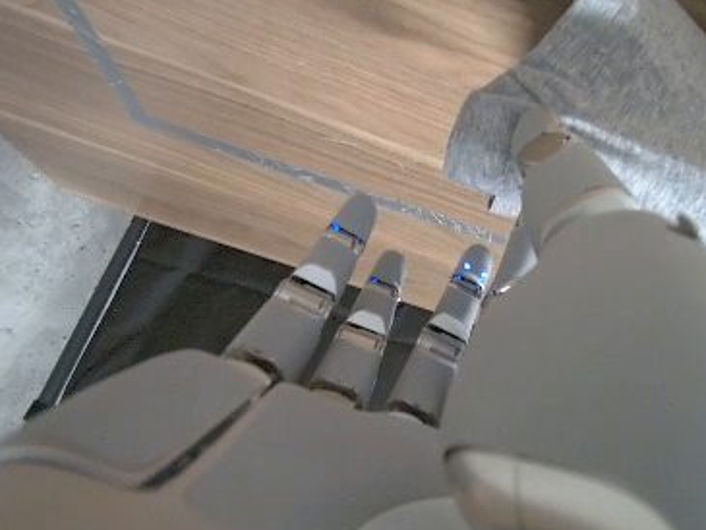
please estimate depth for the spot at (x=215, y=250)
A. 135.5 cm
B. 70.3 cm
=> B
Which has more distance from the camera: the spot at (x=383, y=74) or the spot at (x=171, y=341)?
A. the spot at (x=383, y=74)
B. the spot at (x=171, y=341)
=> B
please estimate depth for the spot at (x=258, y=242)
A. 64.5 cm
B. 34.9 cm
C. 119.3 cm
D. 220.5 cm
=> A
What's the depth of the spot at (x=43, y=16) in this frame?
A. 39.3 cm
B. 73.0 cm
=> A
